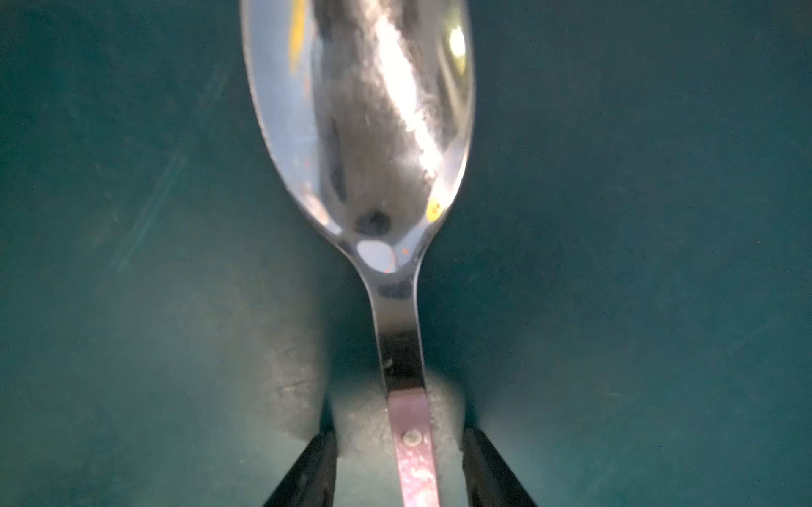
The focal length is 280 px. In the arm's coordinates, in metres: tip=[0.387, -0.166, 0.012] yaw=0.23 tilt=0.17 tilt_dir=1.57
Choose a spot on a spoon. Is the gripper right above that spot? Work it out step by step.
Spoon: at (376, 72)
Where the gripper would land: (401, 430)
Offset right in the picture ≈ -0.004 m
Offset up in the picture ≈ 0.096 m
Picture right, in the arm's axes = (cos(yaw), sin(yaw)) = (cos(0.23), sin(0.23)) = (0.974, 0.228)
Picture up, in the arm's axes = (-sin(yaw), cos(yaw)) = (-0.228, 0.974)
Move = offset right · picture right + offset up · picture up = -0.004 · (0.974, 0.228) + 0.096 · (-0.228, 0.974) = (-0.026, 0.093) m
Goal = tip + move = (0.387, -0.166) + (-0.026, 0.093) = (0.361, -0.073) m
Length of the move = √((-0.026)² + 0.093²) = 0.097 m
Lined up (within 0.02 m)? 0.097 ≥ 0.02, so no
